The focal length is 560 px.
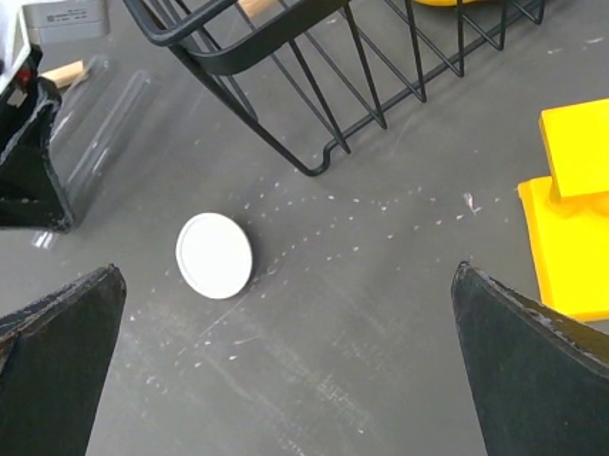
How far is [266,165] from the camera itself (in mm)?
362

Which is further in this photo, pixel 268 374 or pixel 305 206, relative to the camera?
pixel 305 206

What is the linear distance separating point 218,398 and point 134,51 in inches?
10.53

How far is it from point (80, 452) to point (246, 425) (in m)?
0.205

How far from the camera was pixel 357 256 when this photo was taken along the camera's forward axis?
32.7cm

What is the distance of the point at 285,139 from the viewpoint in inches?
14.31

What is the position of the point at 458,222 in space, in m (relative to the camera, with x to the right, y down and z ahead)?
(0.087, -0.003, 0.316)

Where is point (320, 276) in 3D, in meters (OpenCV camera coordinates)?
(0.010, 0.028, 0.331)

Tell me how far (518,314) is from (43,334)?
91mm

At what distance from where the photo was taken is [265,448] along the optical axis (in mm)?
312

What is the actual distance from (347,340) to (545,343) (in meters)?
0.224

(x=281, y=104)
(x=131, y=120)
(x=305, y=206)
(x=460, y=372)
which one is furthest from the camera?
(x=131, y=120)

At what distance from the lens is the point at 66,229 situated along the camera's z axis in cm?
38.9

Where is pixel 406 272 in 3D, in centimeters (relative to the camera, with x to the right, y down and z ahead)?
(5.7, 2.5, 31.7)

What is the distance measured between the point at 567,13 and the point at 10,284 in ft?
1.349

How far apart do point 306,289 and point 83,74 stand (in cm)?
25.1

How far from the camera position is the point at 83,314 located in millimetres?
123

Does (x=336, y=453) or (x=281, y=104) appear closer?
(x=336, y=453)

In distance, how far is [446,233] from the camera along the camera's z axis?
0.316 meters

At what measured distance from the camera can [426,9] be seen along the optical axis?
354mm

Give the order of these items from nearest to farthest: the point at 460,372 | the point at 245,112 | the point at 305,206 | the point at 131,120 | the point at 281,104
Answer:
the point at 245,112
the point at 460,372
the point at 305,206
the point at 281,104
the point at 131,120

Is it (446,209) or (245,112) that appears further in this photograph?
(446,209)

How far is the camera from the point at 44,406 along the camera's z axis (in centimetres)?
10.5
